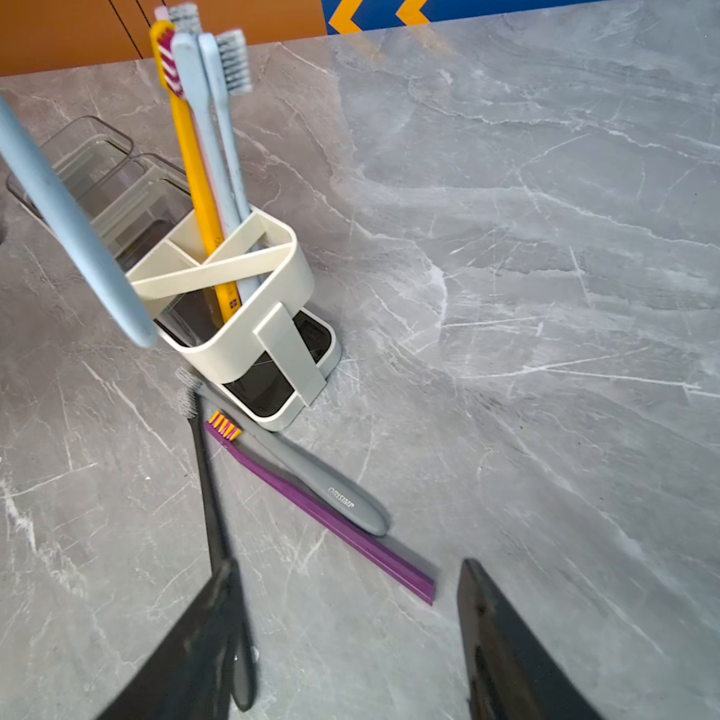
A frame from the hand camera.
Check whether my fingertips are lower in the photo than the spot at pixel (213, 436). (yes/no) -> yes
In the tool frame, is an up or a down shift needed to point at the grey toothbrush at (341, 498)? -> down
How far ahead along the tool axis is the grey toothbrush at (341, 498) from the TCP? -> 12.3 cm
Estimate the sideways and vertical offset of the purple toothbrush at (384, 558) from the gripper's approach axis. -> right: 1.9 cm, then down: 10.9 cm
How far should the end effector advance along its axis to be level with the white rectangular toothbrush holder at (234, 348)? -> 11.6 cm
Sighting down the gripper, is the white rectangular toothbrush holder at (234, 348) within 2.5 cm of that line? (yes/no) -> no
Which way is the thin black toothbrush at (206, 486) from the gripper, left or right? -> left
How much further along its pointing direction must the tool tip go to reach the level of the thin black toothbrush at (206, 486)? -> 14.0 cm
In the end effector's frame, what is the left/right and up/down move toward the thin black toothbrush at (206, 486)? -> left: 9.7 cm, then down: 10.7 cm
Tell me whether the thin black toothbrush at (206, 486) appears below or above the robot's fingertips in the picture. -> above
